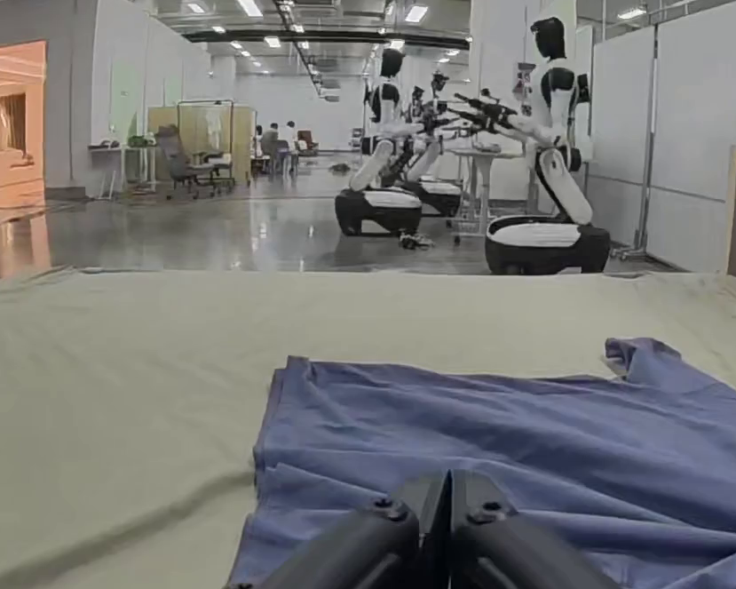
what depth is the spot at pixel (36, 473) at
Measure in millimetres.
Answer:
420
what depth is the spot at pixel (653, 525) at
Measure in millimetres.
Answer:
326
Camera-to-spot at pixel (169, 520) range, in millimetres?
Answer:
380
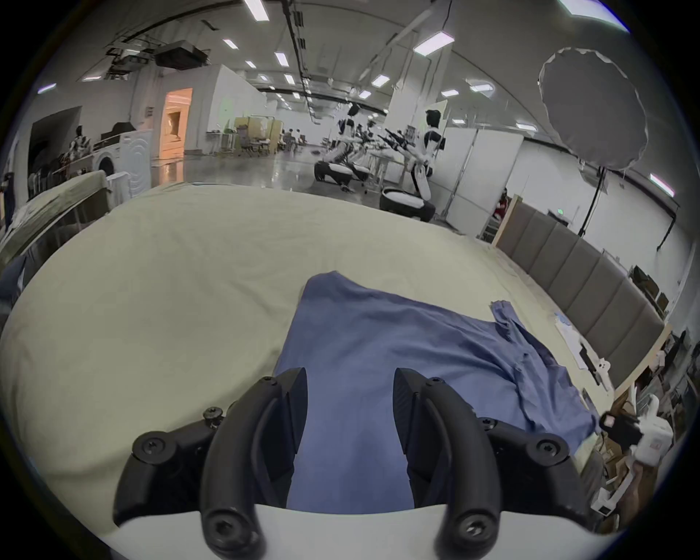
what depth is the spot at pixel (407, 294) at
Measure in millimetres.
Answer:
414
what depth is the spot at pixel (483, 383) at
Measure in millimetres.
Answer:
252
Camera-to-spot at pixel (225, 189) range, in millimetres?
Answer:
715
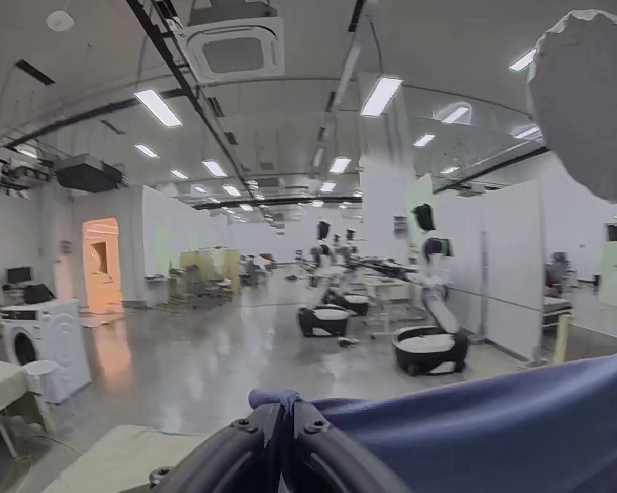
what depth is the spot at pixel (212, 184) at
Measure in millimetres.
Answer:
8163
what depth is the spot at pixel (186, 66) at
Measure in millimetres.
Answer:
3228
Camera-to-spot at pixel (272, 227) range, in millimetres?
Answer:
8423
